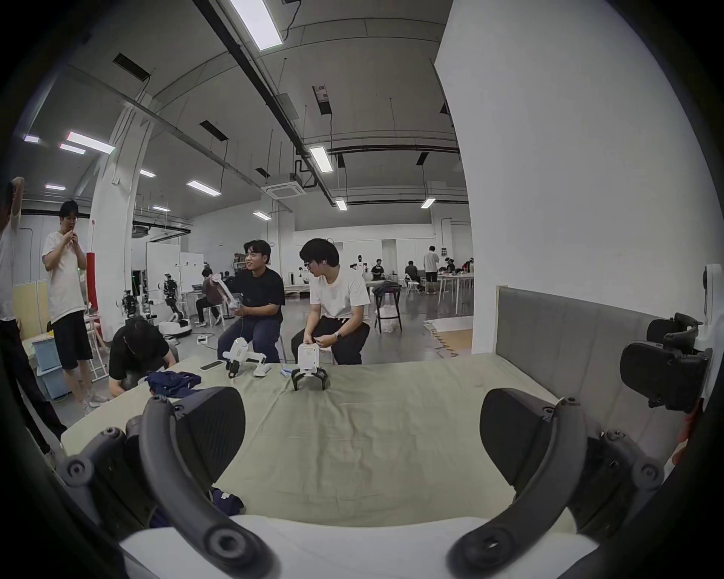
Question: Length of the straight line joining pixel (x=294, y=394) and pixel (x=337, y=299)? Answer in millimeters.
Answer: My estimate is 785 mm.

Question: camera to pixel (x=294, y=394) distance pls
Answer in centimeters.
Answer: Close to 80.7 cm.

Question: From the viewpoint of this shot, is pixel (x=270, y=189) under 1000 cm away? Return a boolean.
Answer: True

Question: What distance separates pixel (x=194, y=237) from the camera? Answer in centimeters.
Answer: 813.7 cm.

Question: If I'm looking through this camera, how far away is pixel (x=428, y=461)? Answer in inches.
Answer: 16.8 in, roughly.

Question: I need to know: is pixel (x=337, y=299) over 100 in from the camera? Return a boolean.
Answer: False

